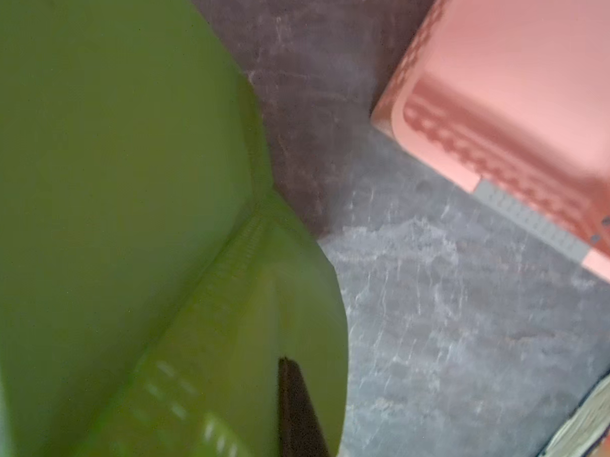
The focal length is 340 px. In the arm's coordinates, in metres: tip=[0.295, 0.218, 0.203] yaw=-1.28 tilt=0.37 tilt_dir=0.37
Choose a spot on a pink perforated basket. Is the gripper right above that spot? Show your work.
Pink perforated basket: pixel (577, 86)
Going straight down, the gripper lands at: (281, 230)
Gap right in the image: about 0.232 m
Gap up in the image: about 0.111 m
Image right, in the arm's axes = (cos(yaw), sin(yaw)) = (cos(-1.28), sin(-1.28)) = (0.287, -0.958)
Image up, in the arm's axes = (-sin(yaw), cos(yaw)) = (0.958, 0.287)
Move = gap right * image right + gap up * image up = 0.232 * (0.287, -0.958) + 0.111 * (0.958, 0.287) = (0.173, -0.190) m
Target = tip + move = (0.295, 0.218) + (0.173, -0.190) = (0.468, 0.028) m
Length of the move = sqrt(0.173^2 + (-0.190)^2) = 0.257 m
Lined up (within 0.02 m)? 0.257 >= 0.02, so no
